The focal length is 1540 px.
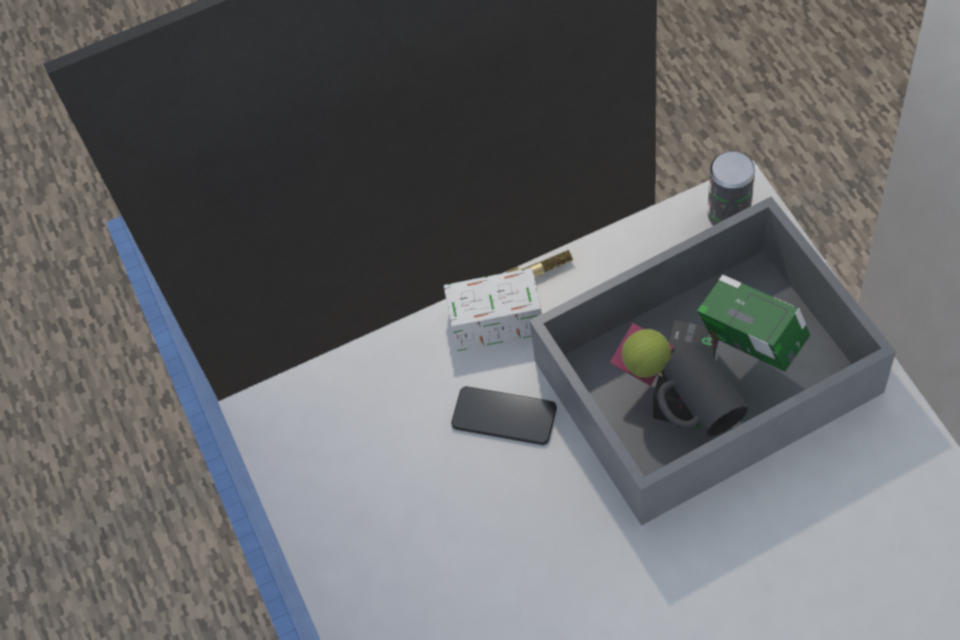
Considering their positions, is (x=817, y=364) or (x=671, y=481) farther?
(x=817, y=364)

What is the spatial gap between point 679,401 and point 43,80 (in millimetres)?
2166

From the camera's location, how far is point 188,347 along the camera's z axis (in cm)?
209.8

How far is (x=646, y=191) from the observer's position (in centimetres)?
299.0

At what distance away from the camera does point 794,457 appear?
214.3 cm

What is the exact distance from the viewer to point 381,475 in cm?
218.9

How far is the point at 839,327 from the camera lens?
85.89 inches

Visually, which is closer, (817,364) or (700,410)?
(700,410)

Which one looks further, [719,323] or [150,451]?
[150,451]

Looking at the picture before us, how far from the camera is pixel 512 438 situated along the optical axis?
86.27 inches

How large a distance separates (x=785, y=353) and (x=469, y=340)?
46.6 cm

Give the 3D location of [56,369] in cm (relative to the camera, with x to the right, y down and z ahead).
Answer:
(-90.2, 10.5, 327.9)

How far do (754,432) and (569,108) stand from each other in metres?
0.83

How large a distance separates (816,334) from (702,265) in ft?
0.63

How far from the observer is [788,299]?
2267mm

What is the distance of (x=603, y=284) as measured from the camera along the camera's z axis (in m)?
2.17

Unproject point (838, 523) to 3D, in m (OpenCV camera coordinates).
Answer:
(0.486, 0.276, 2.088)
